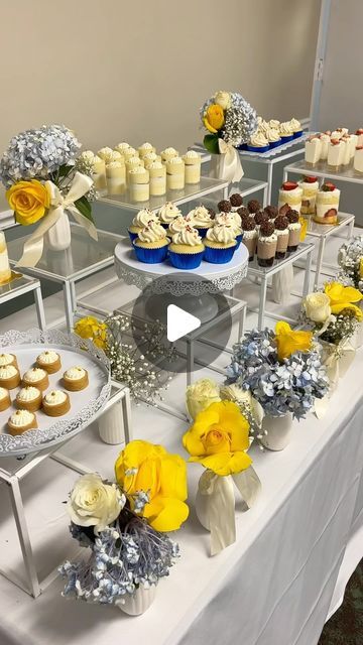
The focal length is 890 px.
The direct distance between the white ceramic vase at (112, 425) and the cupcake with white frosting at (187, 249) works out to 0.37 m.
The camera is separated from pixel (67, 22) by 2.21 m.
Of the pair pixel (207, 532) and the cupcake with white frosting at (187, 249), the one farther out is the cupcake with white frosting at (187, 249).
The depth of the white ribbon bow at (54, 216) is 1.68 m.
Going straight from the cupcake in blue liner at (151, 244) to the white ribbon bow at (54, 216) covers 0.19 m.
In the real scene, pixel (207, 532) and pixel (21, 169) are separated by 0.77 m, point to point.
